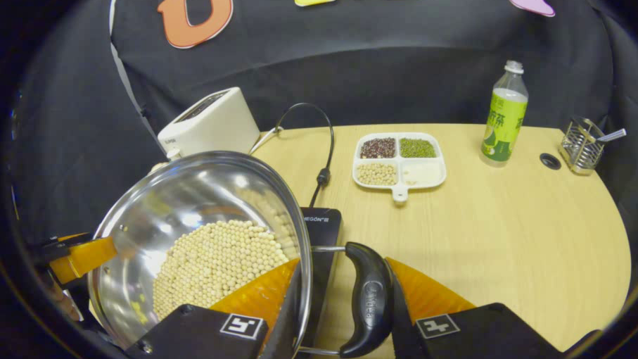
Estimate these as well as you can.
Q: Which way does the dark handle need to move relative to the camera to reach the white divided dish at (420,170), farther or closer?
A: Farther
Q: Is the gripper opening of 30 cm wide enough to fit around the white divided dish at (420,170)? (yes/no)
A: Yes
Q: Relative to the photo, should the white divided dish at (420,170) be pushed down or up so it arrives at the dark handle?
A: Down
